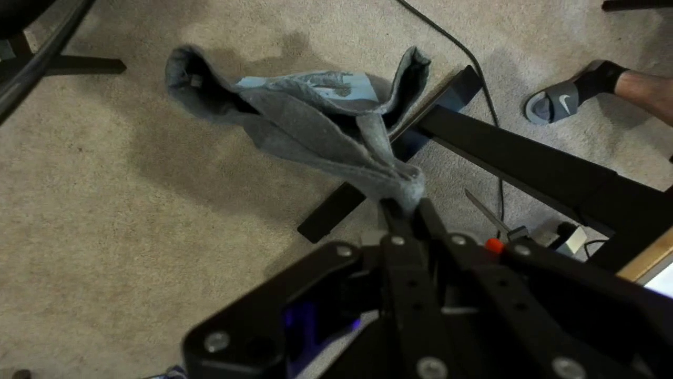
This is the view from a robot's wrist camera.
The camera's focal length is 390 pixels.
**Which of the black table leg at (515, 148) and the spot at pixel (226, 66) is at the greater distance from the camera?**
the spot at pixel (226, 66)

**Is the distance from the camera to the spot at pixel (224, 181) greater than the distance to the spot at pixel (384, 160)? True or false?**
true

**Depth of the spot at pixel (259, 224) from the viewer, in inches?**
45.2 inches

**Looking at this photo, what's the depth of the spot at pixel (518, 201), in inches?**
52.7 inches

